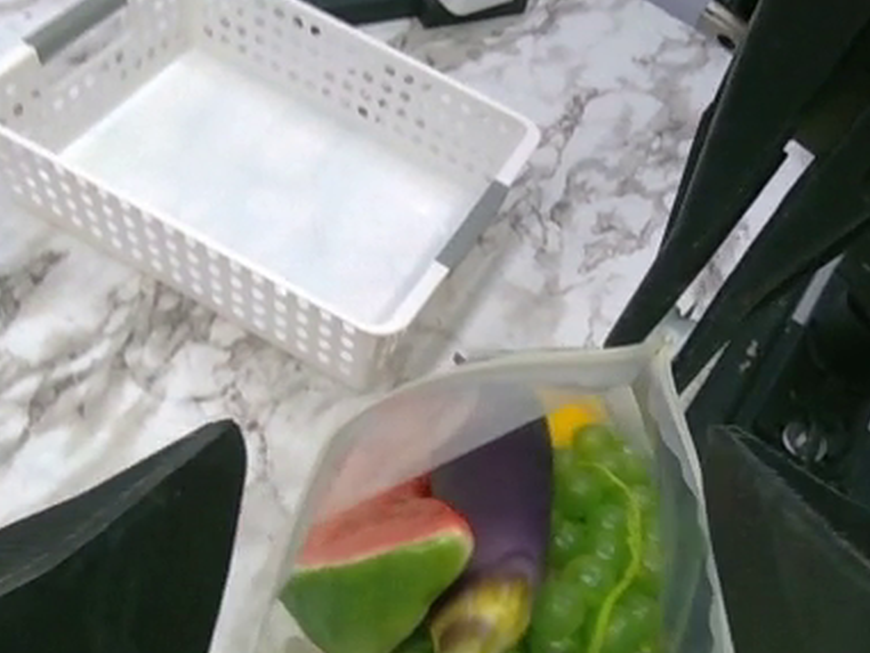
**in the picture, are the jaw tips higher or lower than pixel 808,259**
Lower

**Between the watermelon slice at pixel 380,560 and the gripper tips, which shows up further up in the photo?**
The gripper tips

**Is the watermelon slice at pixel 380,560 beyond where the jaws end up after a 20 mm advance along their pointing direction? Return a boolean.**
True

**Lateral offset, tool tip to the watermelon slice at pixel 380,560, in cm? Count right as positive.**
-3.0

